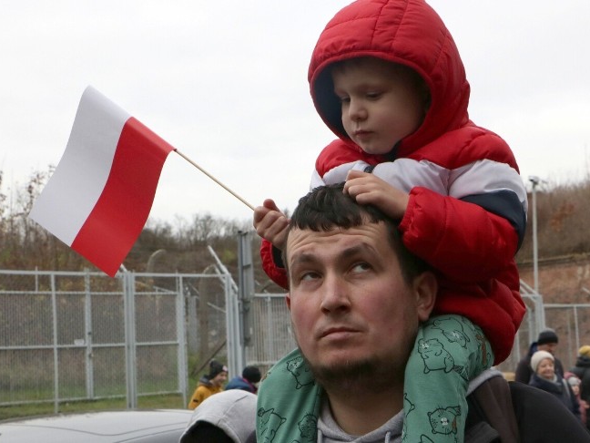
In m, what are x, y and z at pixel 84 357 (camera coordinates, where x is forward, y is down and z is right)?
(14.55, 1.86, -2.87)

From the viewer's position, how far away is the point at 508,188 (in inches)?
91.0

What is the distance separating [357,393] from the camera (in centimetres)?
223

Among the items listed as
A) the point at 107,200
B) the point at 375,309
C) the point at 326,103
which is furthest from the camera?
the point at 107,200

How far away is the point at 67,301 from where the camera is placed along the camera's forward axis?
47.3ft

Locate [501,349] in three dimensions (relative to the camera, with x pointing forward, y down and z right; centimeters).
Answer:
(236, 29, 46)

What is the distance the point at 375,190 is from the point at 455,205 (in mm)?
170

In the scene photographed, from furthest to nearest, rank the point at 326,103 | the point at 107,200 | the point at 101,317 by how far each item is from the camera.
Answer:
the point at 101,317 → the point at 107,200 → the point at 326,103

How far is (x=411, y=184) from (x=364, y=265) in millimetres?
241

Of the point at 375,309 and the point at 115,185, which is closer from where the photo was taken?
the point at 375,309

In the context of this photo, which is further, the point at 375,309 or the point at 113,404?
the point at 113,404

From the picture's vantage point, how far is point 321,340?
218cm

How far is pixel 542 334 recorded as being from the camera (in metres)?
13.0

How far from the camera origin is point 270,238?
2521 millimetres

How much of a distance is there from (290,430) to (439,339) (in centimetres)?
40

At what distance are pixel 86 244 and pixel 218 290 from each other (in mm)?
13420

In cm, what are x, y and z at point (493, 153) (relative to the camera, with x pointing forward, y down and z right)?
(233, -15, 43)

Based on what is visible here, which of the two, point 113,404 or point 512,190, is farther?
point 113,404

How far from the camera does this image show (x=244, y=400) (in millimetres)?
3063

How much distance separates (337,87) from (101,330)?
1272 cm

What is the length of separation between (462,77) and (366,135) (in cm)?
26

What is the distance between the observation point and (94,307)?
14.7 metres

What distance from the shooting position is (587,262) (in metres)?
37.6
